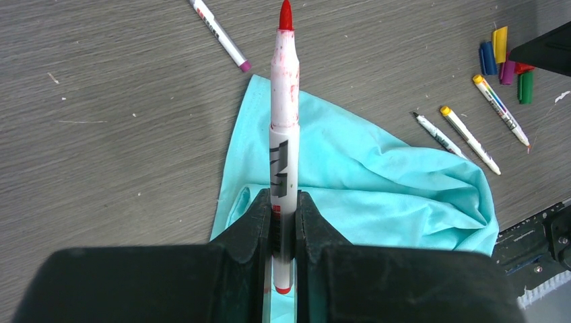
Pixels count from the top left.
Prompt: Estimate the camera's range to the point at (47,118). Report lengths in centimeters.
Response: Measured from the camera, the point at (47,118) is 24.3 centimeters away.

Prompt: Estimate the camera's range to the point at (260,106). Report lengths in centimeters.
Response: Measured from the camera, the point at (260,106) is 27.9 centimeters away.

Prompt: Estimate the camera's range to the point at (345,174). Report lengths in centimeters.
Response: Measured from the camera, the point at (345,174) is 31.4 centimeters away.

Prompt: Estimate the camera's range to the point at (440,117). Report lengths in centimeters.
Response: Measured from the camera, the point at (440,117) is 35.0 centimeters away.

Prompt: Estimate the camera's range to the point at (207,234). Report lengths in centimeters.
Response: Measured from the camera, the point at (207,234) is 29.1 centimeters away.

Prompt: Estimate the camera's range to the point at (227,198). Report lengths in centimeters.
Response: Measured from the camera, the point at (227,198) is 28.7 centimeters away.

